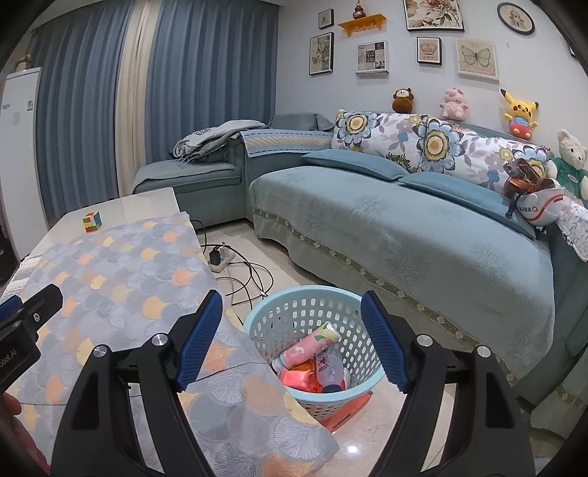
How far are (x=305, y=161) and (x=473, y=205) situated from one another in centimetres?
102.1

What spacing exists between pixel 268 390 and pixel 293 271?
34.91 inches

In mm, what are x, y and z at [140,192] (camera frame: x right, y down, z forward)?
(-859, -260, 1048)

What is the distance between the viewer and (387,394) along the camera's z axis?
1.664 feet

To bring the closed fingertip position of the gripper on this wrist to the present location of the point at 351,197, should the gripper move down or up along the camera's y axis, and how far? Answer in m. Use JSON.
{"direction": "up", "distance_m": 0.188}

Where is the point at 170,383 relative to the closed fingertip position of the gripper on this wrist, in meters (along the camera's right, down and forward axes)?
(-0.042, 0.012, -0.074)

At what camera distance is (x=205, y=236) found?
1391mm

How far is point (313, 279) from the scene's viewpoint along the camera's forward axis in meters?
1.035

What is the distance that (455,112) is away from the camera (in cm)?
89.0

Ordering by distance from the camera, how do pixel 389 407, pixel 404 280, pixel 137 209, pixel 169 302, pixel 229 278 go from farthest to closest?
pixel 229 278 > pixel 137 209 > pixel 404 280 > pixel 389 407 > pixel 169 302

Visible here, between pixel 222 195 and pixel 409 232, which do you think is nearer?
pixel 409 232

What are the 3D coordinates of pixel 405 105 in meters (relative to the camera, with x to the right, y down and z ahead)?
(0.730, -0.876, 1.165)

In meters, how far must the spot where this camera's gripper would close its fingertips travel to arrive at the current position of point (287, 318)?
0.379

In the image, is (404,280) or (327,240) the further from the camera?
(327,240)

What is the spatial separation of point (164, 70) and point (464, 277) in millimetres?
2685

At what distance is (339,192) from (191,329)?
836mm

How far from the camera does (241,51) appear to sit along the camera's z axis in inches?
72.72

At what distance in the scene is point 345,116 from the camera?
4.462 ft

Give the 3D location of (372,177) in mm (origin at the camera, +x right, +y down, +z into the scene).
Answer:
(392, -304, 1050)

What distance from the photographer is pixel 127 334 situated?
240mm

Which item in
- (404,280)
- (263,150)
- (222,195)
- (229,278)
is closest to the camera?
(404,280)

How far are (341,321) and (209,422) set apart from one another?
371 mm

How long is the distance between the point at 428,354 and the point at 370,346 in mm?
399

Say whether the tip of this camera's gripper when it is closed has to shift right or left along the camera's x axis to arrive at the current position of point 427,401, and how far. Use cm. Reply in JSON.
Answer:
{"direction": "right", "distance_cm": 3.8}

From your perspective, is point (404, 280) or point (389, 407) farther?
point (404, 280)

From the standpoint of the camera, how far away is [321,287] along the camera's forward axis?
477 millimetres

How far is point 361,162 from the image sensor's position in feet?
3.604
